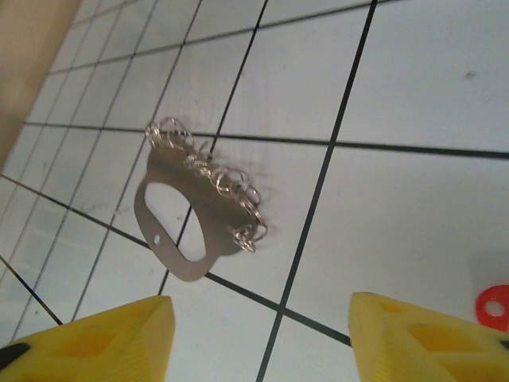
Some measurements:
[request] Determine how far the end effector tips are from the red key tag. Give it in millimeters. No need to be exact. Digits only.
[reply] 96
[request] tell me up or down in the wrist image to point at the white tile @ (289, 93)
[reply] up
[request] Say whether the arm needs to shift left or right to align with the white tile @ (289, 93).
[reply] right
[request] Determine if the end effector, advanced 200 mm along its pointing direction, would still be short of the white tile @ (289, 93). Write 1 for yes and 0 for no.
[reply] 0
